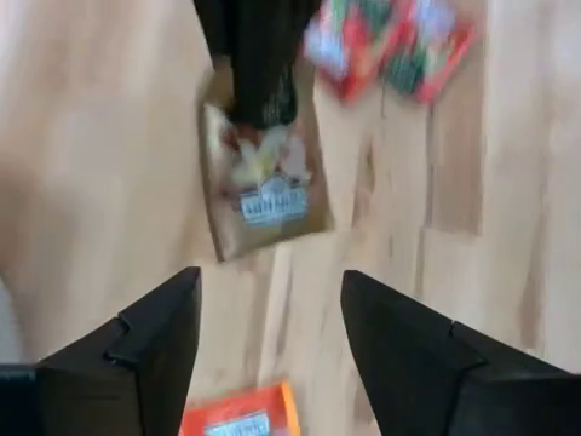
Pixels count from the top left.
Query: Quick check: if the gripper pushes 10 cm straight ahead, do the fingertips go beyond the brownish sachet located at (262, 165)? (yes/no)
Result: yes
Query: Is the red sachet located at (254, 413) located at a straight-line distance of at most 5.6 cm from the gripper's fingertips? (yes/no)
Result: no
